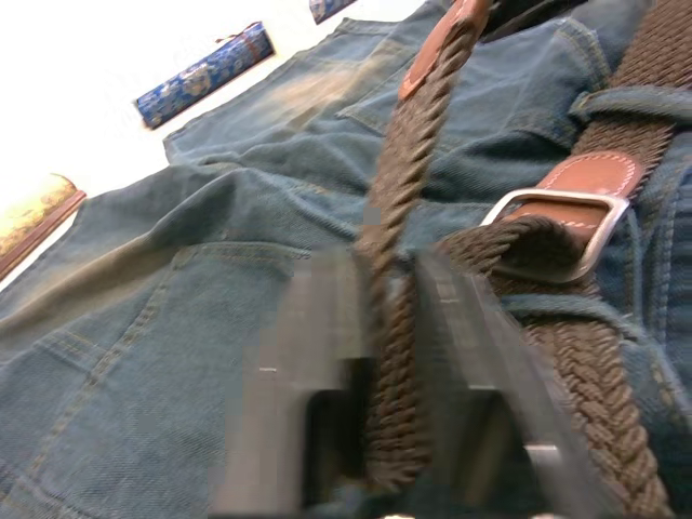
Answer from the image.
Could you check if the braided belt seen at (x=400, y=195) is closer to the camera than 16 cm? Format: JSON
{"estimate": true}

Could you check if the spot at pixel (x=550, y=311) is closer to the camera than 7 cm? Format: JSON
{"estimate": false}

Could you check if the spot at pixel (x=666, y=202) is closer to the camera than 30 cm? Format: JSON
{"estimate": true}

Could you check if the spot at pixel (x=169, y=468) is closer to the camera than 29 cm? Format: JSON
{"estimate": true}

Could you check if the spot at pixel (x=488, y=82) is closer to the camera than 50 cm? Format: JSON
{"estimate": true}

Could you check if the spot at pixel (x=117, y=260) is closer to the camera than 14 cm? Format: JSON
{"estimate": false}

